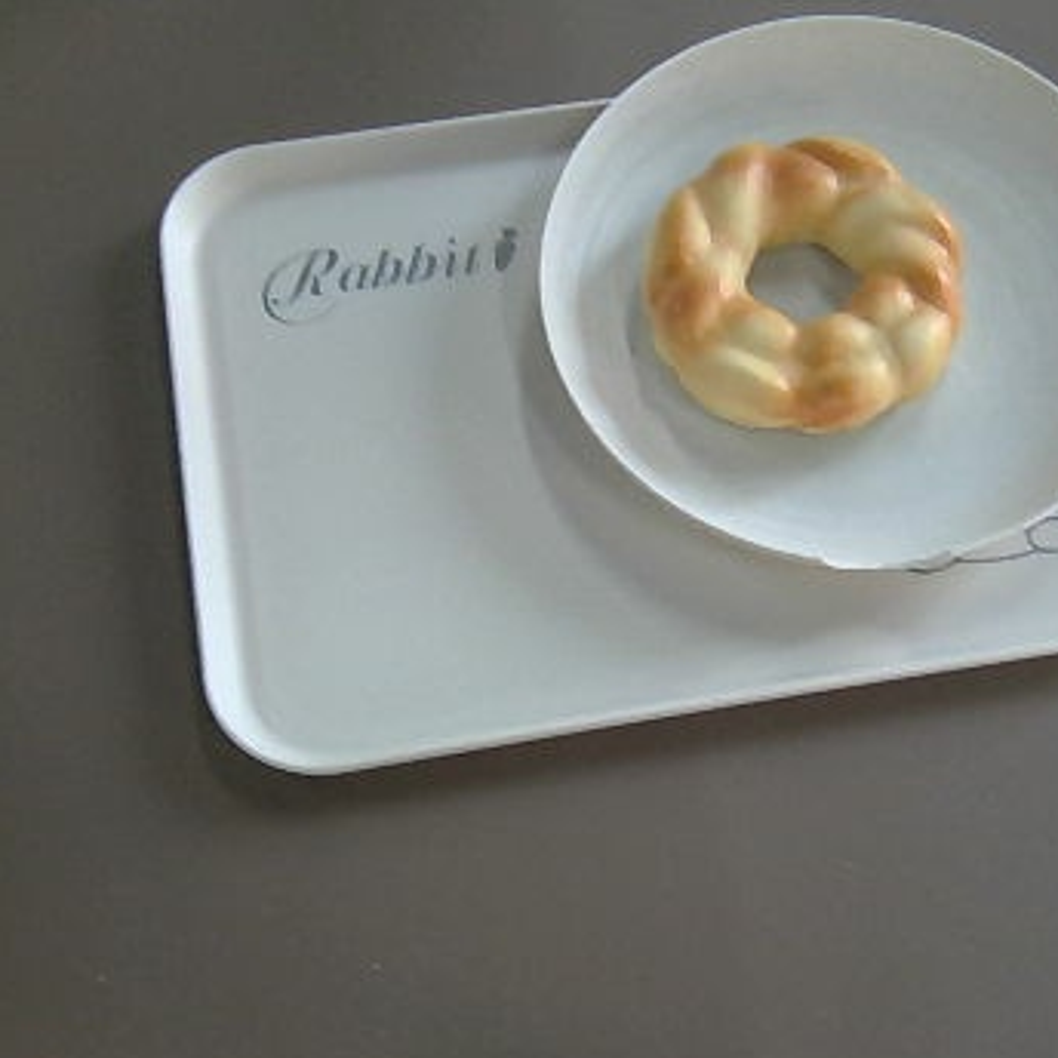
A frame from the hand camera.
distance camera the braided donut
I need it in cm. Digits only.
43.8
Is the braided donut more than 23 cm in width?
Nope.
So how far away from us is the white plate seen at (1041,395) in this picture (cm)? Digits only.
46.1
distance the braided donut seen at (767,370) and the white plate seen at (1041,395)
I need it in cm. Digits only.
9.3
